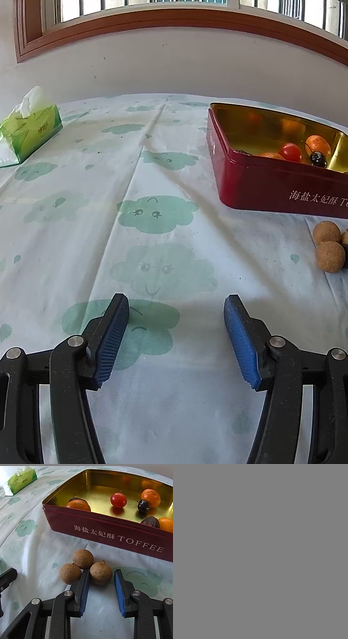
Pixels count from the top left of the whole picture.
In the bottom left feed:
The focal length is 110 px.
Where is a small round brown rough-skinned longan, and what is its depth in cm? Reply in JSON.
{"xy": [100, 575], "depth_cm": 10.8}
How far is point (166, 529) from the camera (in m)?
0.140
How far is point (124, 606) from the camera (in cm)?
6.8
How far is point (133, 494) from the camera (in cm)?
24.1
